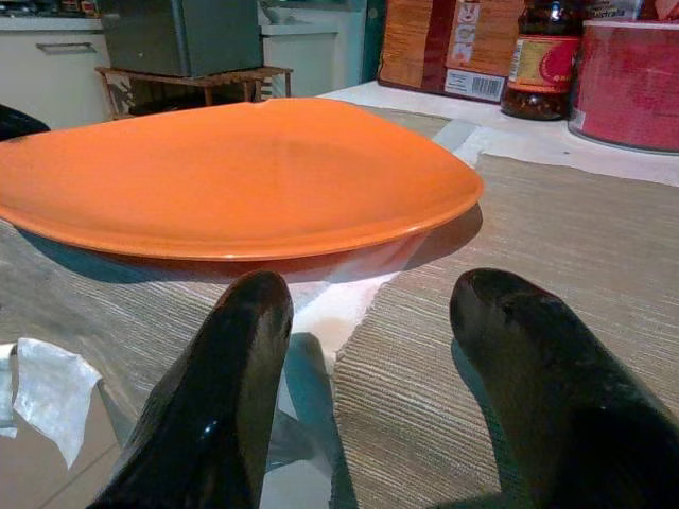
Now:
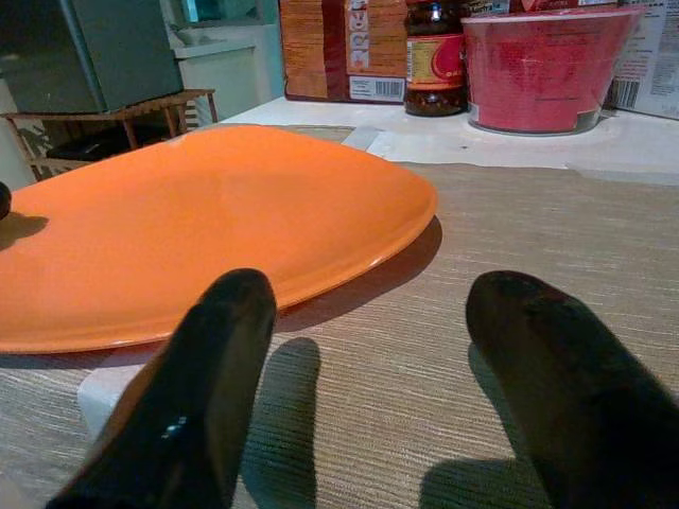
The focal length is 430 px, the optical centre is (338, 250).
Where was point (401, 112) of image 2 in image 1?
[496, 111]
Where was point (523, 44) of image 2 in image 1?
[652, 53]
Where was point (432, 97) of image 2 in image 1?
[533, 99]
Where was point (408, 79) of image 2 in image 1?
[512, 78]
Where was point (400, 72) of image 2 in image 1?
[502, 71]
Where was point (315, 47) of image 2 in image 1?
[418, 35]
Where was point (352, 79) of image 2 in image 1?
[450, 71]
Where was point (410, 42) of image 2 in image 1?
[520, 41]
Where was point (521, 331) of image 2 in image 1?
on the gripper
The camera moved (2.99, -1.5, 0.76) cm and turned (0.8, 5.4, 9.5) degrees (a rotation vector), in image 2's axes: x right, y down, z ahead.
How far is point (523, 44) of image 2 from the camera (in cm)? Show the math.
Same point in image 1: (652, 53)
Lens distortion: small
Without the rotation = (652, 53) rotated by (-0.8, -5.4, -9.5) degrees = (559, 28)
Parallax in x = 559 - 523 = 36 px
Pixels from centre = 559 - 338 = 221 px
Depth = (focal length * move right - pixels from centre * move ahead) / parallax = (430 * 2.99 - 221 * 0.76) / 36 = (1285.7 - 167.96) / 36 = 1117.74 / 36 = 31.0 cm
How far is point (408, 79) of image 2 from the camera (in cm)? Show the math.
Same point in image 1: (512, 78)
Lens distortion: small
Without the rotation = (512, 78) rotated by (-0.8, -5.4, -9.5) degrees = (437, 68)
Parallax in x = 437 - 408 = 29 px
Pixels from centre = 437 - 338 = 99 px
Depth = (focal length * move right - pixels from centre * move ahead) / parallax = (430 * 2.99 - 99 * 0.76) / 29 = (1285.7 - 75.24) / 29 = 1210.46 / 29 = 41.7 cm
